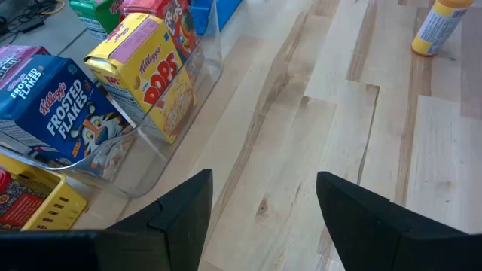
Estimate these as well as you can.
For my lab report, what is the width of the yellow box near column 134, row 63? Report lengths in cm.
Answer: approximately 7.9 cm
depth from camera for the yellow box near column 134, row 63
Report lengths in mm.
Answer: approximately 211 mm
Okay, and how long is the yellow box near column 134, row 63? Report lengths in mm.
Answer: approximately 122 mm
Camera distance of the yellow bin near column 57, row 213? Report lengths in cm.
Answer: approximately 23.7 cm
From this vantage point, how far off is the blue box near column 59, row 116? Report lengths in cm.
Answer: approximately 21.1 cm
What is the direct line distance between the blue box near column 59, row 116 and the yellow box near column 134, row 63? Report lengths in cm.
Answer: approximately 8.1 cm
